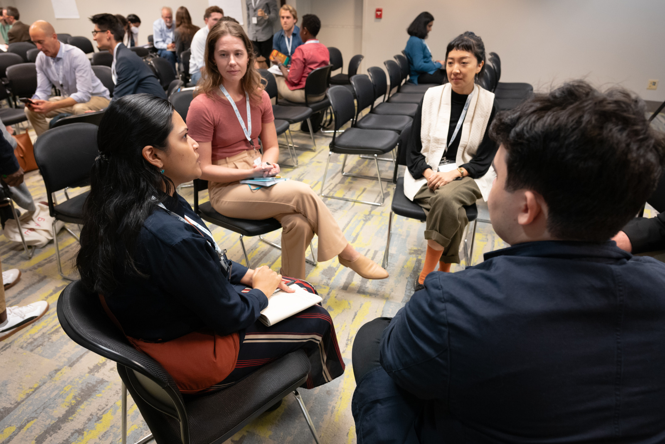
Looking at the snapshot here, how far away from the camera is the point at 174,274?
100 cm

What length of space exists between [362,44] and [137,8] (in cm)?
545

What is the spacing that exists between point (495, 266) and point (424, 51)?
205 inches

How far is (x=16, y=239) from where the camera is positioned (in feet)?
8.78

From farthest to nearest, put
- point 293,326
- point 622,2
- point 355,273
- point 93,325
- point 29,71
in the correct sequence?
point 622,2 → point 29,71 → point 355,273 → point 293,326 → point 93,325

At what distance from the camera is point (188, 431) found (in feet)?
3.20

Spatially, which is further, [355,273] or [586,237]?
[355,273]

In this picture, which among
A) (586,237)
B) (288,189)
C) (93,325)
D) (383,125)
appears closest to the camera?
(586,237)

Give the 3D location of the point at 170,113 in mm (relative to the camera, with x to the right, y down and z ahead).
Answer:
(-509, -339, 1194)

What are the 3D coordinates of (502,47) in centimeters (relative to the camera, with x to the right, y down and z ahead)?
(293, -300, 655)

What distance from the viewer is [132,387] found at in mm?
1032

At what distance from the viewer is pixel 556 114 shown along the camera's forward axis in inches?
25.6

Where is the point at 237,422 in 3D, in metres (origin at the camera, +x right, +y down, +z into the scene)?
(-0.26, 0.55, 1.05)

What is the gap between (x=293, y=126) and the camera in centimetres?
533

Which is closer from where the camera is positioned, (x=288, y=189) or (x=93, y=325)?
(x=93, y=325)

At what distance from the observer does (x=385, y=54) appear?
740cm

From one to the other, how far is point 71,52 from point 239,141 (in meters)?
2.69

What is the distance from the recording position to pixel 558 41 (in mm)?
6238

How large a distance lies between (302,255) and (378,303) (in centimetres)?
54

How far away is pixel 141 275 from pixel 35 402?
1.23 m

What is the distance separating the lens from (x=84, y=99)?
371 cm

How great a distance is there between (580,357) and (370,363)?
23.4 inches
